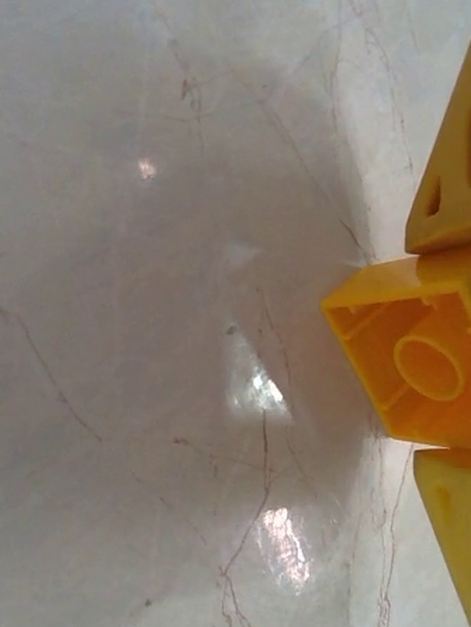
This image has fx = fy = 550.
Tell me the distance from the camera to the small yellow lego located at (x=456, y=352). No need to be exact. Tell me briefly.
The depth is 8 cm.
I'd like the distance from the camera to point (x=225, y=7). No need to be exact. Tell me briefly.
Somewhere near 10 cm.
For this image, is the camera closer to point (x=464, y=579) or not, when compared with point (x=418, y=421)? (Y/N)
Y.
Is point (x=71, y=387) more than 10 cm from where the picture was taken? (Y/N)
N.
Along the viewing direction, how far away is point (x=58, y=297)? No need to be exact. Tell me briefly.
Approximately 8 cm.
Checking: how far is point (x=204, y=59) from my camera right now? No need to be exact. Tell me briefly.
9 cm.
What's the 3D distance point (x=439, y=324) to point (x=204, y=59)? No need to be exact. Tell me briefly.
Around 6 cm.
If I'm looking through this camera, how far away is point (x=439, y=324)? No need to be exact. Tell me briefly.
It's 8 cm away.
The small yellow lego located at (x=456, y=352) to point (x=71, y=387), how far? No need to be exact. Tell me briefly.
Roughly 6 cm in a straight line.
